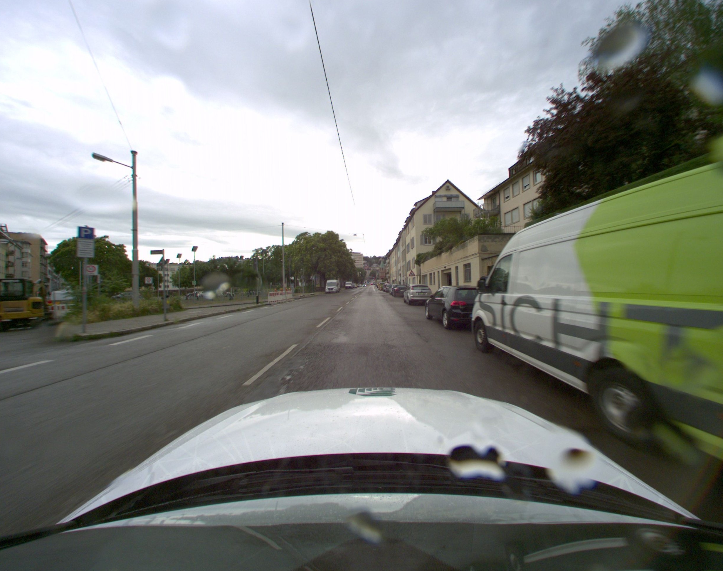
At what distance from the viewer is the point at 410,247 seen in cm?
4938

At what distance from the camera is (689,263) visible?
7.14ft

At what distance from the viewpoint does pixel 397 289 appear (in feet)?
102

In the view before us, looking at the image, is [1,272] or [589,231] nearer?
[589,231]

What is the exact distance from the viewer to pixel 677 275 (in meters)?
2.26

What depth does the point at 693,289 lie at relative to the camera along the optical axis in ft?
7.01

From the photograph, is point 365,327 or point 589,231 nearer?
point 589,231

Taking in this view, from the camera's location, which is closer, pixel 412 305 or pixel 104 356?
pixel 104 356

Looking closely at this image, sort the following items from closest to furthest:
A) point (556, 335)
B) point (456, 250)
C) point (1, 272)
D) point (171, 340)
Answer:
1. point (556, 335)
2. point (171, 340)
3. point (456, 250)
4. point (1, 272)

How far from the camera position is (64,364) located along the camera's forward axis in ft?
20.4

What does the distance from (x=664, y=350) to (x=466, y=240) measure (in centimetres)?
2025

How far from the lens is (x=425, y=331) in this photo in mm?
8835

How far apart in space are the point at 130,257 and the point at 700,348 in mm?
22041

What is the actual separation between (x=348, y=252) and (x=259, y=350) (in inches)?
2056

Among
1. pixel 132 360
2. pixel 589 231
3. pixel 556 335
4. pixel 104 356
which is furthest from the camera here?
pixel 104 356

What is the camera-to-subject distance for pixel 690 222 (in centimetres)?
220

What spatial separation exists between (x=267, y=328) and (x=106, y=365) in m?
4.59

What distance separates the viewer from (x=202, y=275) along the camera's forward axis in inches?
1603

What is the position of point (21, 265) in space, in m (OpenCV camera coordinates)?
(-91.54, -5.29, 79.02)

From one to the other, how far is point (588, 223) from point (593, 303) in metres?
0.93

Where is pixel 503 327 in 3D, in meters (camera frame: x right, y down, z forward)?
(2.65, 0.77, 5.24)

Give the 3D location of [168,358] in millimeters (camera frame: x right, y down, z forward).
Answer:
(-4219, 1576, 6367)

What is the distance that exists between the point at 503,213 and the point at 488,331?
33992mm
